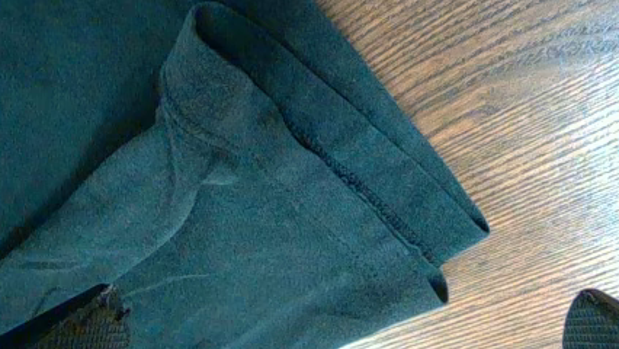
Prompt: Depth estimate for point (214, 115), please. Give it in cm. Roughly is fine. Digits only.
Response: 19

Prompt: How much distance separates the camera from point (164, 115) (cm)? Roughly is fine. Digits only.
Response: 19

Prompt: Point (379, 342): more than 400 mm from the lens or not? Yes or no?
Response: no

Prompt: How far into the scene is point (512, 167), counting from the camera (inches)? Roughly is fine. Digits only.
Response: 7

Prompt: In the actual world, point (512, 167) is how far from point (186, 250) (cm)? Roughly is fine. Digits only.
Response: 15

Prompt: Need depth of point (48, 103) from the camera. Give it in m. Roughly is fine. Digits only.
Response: 0.22

